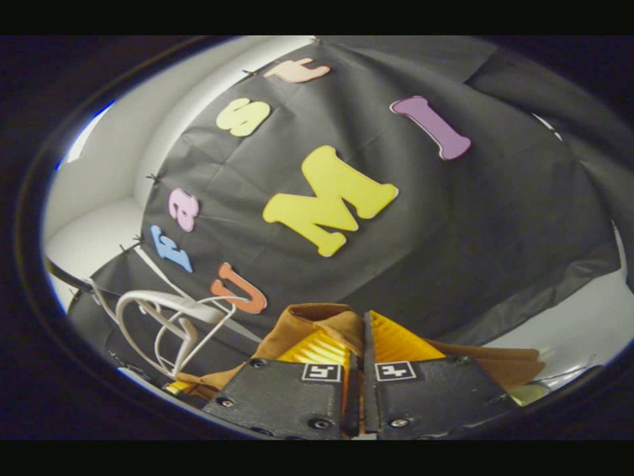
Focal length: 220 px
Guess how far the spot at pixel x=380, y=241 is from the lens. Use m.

0.874

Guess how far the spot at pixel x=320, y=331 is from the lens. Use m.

0.114

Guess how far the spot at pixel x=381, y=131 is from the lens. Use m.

0.680

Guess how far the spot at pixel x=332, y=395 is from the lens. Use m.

0.056

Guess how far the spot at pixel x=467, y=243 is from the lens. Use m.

0.768

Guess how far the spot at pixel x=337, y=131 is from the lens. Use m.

0.722

